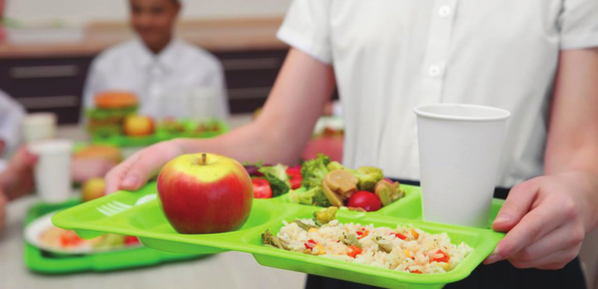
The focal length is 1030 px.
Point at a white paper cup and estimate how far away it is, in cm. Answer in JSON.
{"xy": [459, 161], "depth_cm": 81.6}
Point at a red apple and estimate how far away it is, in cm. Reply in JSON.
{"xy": [204, 194], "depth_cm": 84.7}
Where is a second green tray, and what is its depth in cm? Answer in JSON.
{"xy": [93, 259], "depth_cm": 119.8}
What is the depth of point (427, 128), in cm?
81.7
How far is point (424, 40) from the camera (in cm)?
97.8
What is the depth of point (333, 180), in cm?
89.2
